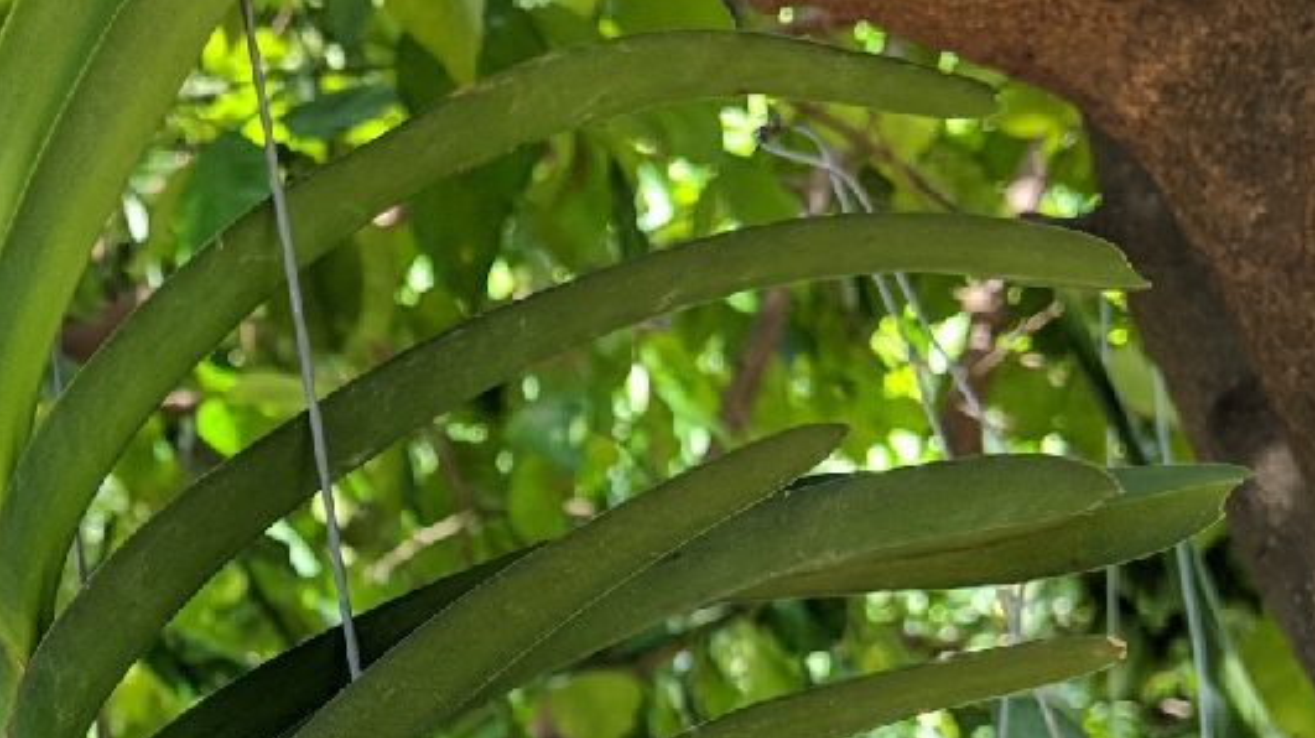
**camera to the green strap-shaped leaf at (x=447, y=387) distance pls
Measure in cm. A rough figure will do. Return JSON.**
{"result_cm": 111}

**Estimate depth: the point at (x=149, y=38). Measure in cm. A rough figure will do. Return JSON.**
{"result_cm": 104}

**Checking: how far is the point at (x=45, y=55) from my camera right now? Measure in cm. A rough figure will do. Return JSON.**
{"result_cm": 108}

